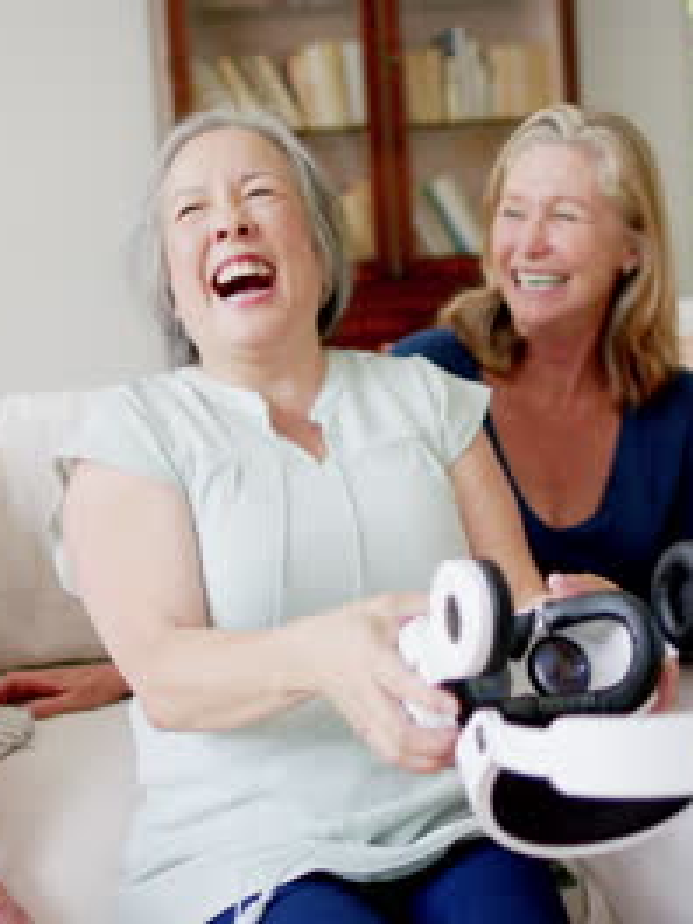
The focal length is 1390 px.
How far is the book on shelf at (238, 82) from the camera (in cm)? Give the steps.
Opposite edges: (221, 56), (252, 109)
Physical span ≈ 17.6 cm
Span in pixels = √((252 − 221)² + (109 − 56)²) = 61 px
Distance from the camera = focal length × physical span / span in pixels = 1390 × 17.6 / 61 = 401.0 cm
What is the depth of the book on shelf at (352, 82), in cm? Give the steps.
Opposite edges: (351, 39), (357, 125)
Physical span ≈ 24.2 cm
Span in pixels = √((357 − 351)² + (125 − 39)²) = 86 px
Distance from the camera = focal length × physical span / span in pixels = 1390 × 24.2 / 86 = 391.1 cm
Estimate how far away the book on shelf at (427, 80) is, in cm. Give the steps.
Opposite edges: (422, 47), (426, 123)
Physical span ≈ 21.8 cm
Span in pixels = √((426 − 422)² + (123 − 47)²) = 76 px
Distance from the camera = focal length × physical span / span in pixels = 1390 × 21.8 / 76 = 398.7 cm
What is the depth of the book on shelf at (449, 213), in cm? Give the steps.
Opposite edges: (435, 174), (478, 254)
Physical span ≈ 26.1 cm
Span in pixels = √((478 − 435)² + (254 − 174)²) = 91 px
Distance from the camera = focal length × physical span / span in pixels = 1390 × 26.1 / 91 = 398.7 cm
